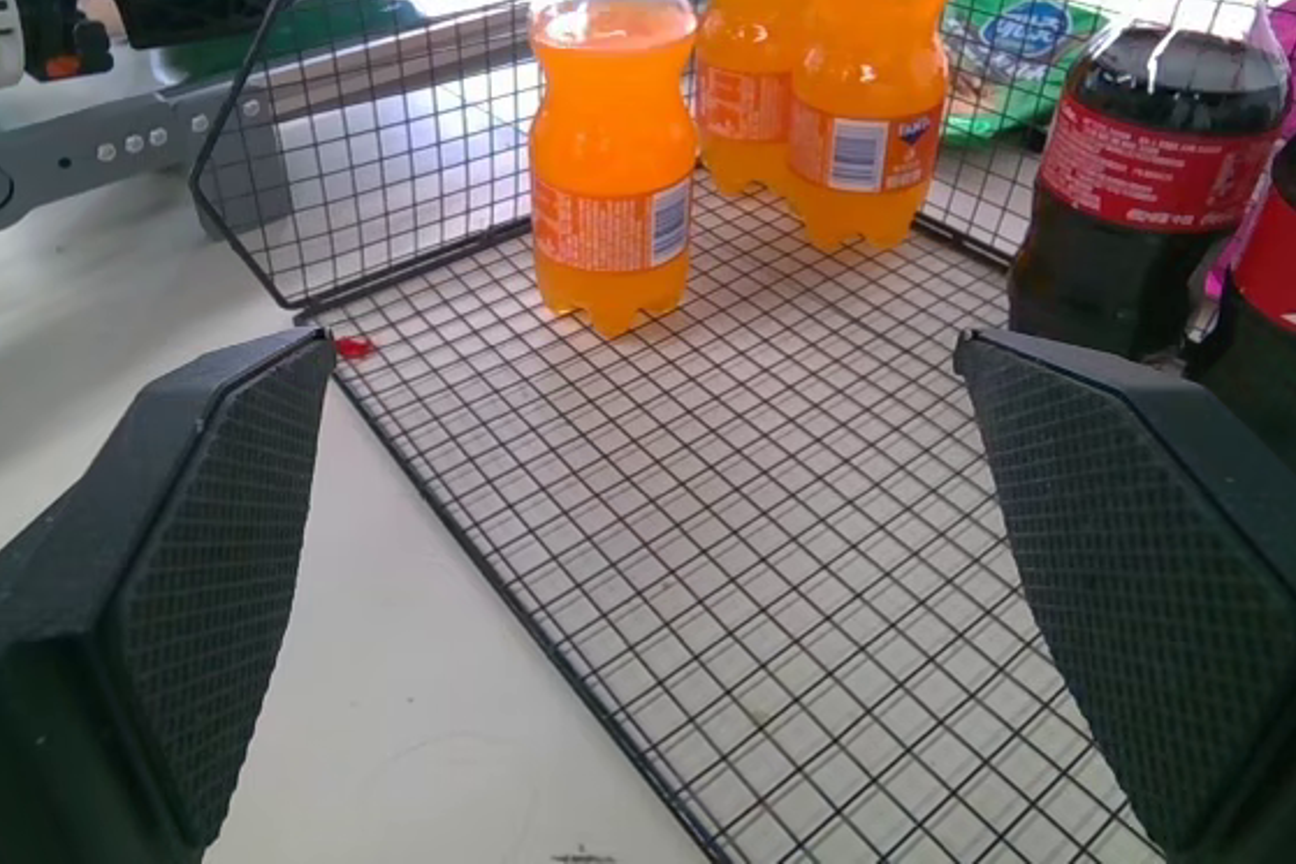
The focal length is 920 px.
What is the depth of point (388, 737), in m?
0.234
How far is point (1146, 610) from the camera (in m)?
0.070
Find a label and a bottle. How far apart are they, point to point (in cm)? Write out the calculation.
Label: pixel (1125, 174), depth ≈ 27.8 cm
Bottle: pixel (615, 24), depth ≈ 30.1 cm
Gap in the image plane ≈ 16.3 cm
Depth gap = 30.1 - 27.8 = 2.3 cm
Distance = sqrt(gap in the image plane^2 + depth gap^2) = sqrt(16.3^2 + 2.3^2) = 16.5 cm
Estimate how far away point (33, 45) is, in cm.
35.8
